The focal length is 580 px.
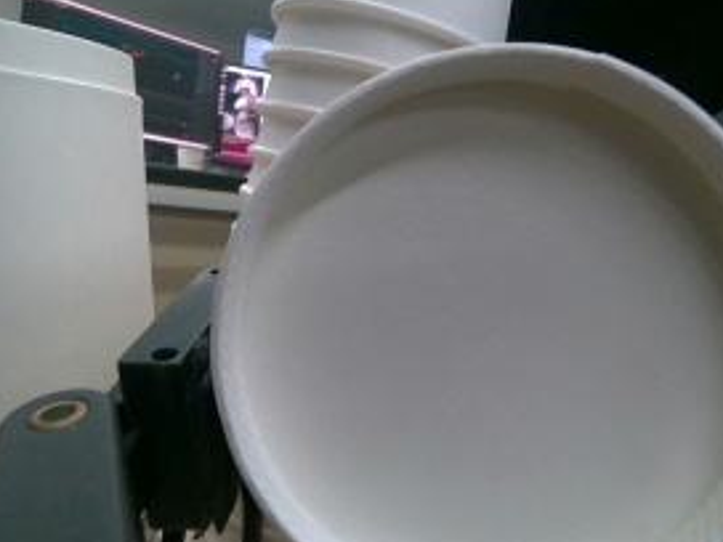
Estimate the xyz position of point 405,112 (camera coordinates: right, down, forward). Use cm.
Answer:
(0.6, -2.2, 7.9)

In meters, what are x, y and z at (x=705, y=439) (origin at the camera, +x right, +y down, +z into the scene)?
(0.047, 0.023, 0.075)

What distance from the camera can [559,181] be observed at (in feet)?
0.26

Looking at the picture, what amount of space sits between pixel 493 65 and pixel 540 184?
0.057ft

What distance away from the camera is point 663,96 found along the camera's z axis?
2.85 inches

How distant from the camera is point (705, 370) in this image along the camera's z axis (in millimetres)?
76

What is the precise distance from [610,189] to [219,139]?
7.039ft

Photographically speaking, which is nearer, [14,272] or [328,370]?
[328,370]

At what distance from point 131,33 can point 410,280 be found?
2012 millimetres

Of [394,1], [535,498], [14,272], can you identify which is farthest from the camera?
[394,1]

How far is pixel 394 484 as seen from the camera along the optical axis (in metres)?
0.08

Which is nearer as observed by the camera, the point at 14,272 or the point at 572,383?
the point at 572,383

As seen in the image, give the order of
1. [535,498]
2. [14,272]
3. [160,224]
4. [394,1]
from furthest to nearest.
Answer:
[160,224] → [394,1] → [14,272] → [535,498]

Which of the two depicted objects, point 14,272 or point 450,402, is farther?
point 14,272

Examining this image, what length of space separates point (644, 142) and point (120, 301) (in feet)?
0.43

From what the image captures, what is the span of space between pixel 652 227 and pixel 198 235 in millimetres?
1737

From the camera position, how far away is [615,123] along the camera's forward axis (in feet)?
0.25

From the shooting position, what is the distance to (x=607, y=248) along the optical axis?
0.08 m

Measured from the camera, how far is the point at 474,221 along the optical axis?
3.16 inches

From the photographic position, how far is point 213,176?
1343 mm

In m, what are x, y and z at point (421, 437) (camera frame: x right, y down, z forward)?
(0.008, 0.023, 0.079)

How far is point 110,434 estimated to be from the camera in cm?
6.8

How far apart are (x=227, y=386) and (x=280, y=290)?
0.049ft
